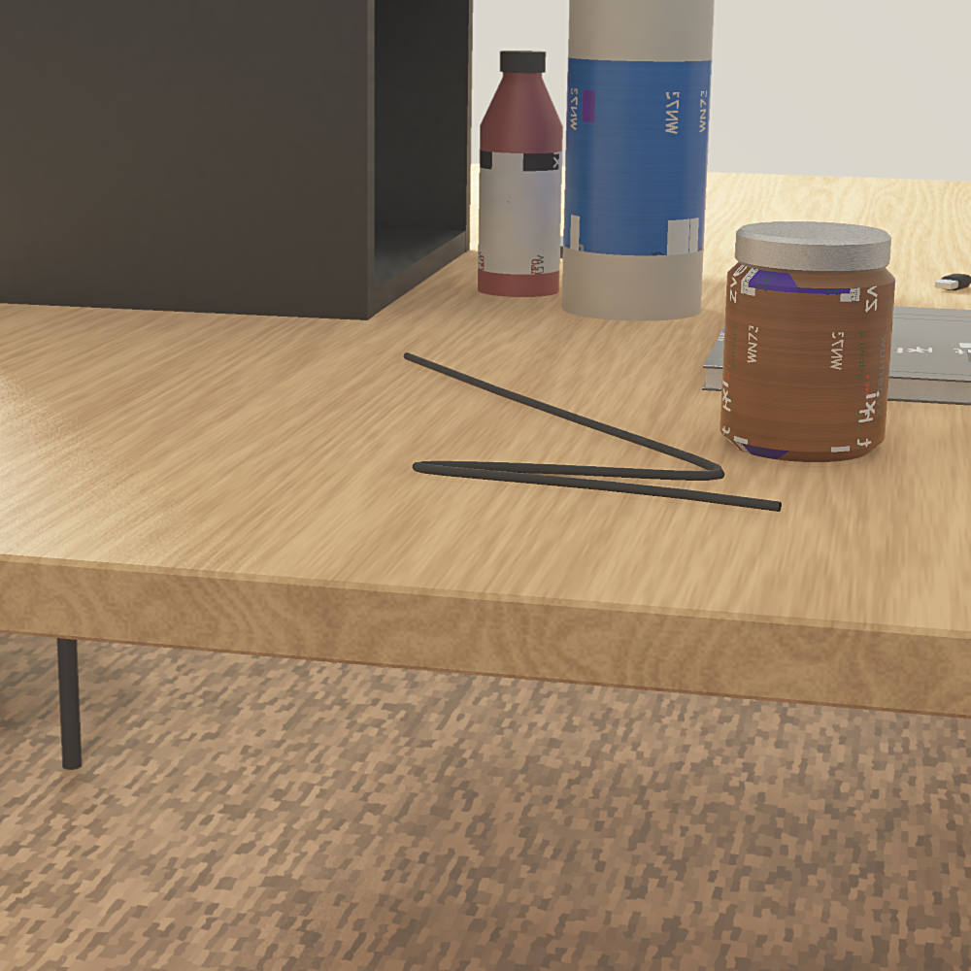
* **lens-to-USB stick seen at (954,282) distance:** 1.31 m
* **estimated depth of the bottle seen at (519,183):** 1.25 m
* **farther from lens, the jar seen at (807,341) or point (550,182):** point (550,182)
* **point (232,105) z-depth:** 1.16 m
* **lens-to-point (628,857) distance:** 2.54 m
